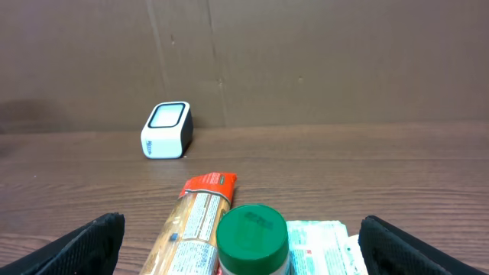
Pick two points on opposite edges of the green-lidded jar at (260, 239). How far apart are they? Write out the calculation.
Real size ≈ 6.2 cm
Endpoints: (216, 239), (288, 239)
Size in pixels = 288 - 216 = 72 px
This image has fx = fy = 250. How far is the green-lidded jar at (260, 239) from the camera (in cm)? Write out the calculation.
Depth = focal length * real size / size in pixels = 250 * 6.2 / 72 = 21.5 cm
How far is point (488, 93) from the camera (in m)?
0.515
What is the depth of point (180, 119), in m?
0.533
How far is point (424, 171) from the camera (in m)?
0.400
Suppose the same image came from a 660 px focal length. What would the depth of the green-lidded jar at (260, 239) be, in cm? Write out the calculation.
Depth = focal length * real size / size in pixels = 660 * 6.2 / 72 = 56.8 cm
